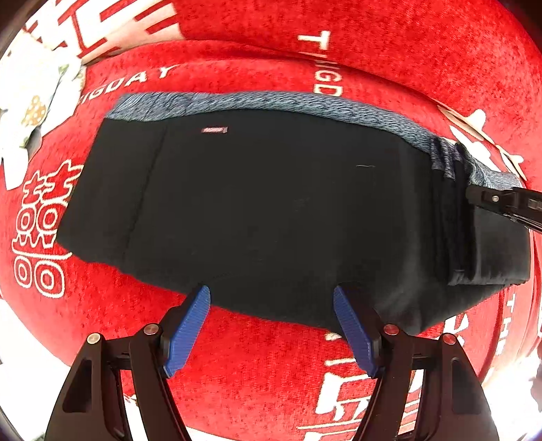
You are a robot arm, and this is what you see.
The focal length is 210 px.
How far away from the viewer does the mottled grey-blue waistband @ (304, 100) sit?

Roughly 6.3 in

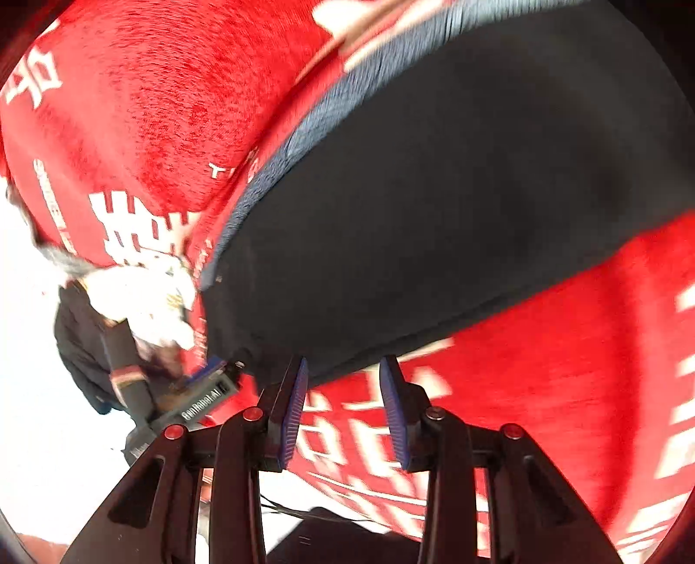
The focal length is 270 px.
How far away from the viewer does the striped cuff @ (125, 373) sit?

Roughly 5.3 in

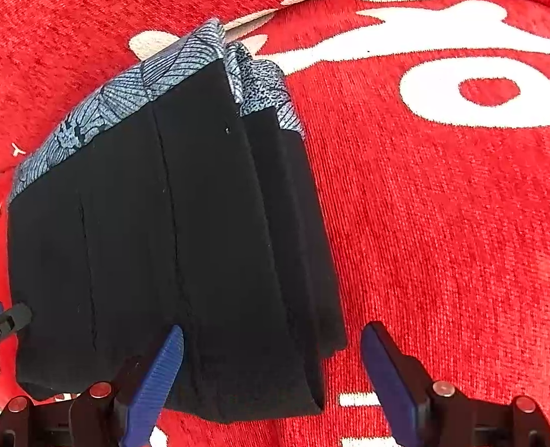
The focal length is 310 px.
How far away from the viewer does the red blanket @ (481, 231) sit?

Roughly 5.5 in

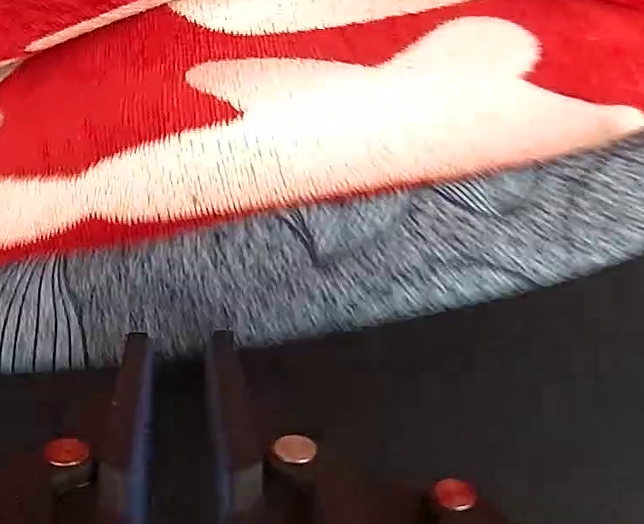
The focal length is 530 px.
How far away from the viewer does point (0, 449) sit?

Roughly 4.9 in

